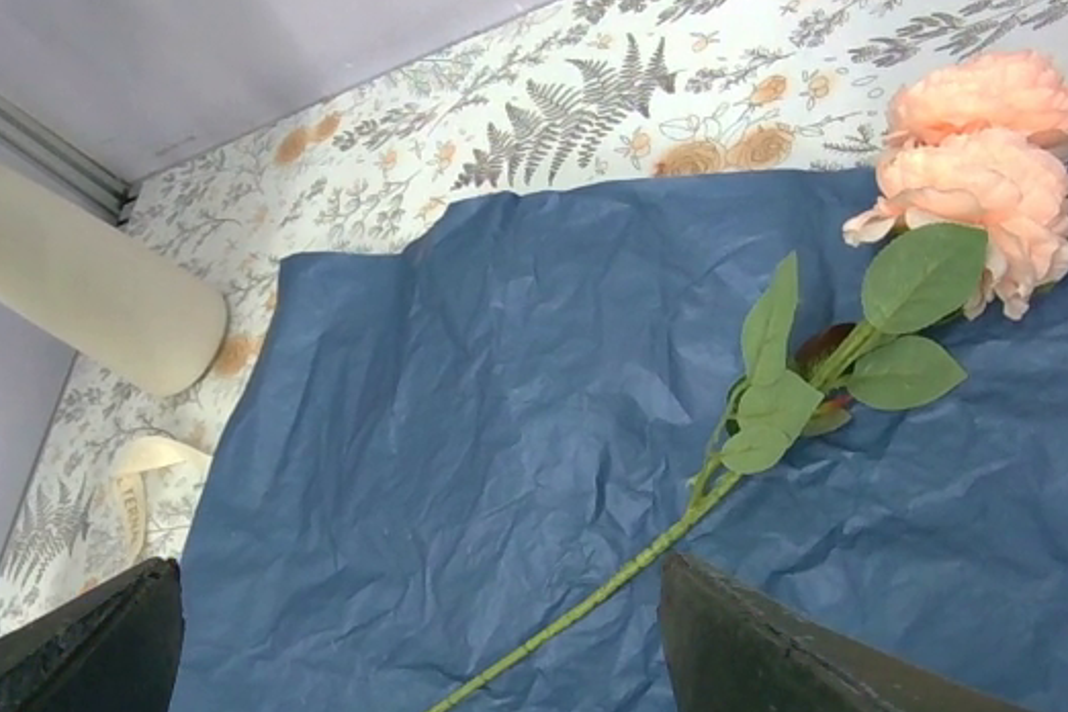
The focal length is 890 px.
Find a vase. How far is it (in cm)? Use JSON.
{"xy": [43, 256], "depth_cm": 58.2}
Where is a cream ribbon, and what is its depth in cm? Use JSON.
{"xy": [152, 455], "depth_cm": 66.7}
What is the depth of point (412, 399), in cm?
49.3
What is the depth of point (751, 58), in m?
0.480
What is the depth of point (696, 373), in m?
0.406
